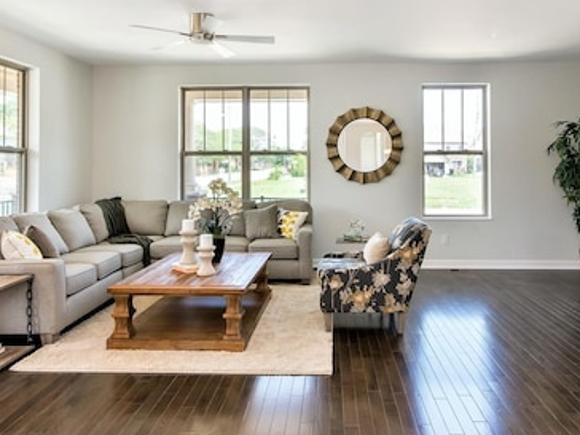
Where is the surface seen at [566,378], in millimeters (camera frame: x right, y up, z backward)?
(1744, -1010, -2993)

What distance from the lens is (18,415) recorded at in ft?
8.70

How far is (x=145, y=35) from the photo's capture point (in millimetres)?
4828

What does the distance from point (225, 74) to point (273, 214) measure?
203 centimetres

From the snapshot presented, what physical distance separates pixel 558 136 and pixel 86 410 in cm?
603

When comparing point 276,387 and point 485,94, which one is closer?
point 276,387

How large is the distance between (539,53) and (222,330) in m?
4.79

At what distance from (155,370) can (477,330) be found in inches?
98.3

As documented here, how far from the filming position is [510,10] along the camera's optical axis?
3.95 m

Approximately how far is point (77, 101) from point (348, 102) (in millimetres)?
3489

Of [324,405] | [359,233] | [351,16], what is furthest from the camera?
[359,233]

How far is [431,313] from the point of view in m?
4.37

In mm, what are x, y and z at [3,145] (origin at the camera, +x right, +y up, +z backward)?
(-2962, 752, -5006)

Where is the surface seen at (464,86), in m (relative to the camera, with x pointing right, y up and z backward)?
(2.34, 1.75, -6.20)

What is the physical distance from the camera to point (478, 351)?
3442 millimetres

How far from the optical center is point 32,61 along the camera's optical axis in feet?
16.9

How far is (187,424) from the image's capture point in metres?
2.51

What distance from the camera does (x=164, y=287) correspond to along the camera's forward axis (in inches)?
136

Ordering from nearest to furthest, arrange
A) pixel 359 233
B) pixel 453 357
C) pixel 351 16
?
pixel 453 357
pixel 351 16
pixel 359 233

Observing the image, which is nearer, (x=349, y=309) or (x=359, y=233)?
(x=349, y=309)

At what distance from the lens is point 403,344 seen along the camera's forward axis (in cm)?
359

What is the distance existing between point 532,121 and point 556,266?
75.4 inches

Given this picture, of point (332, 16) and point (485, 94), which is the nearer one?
point (332, 16)
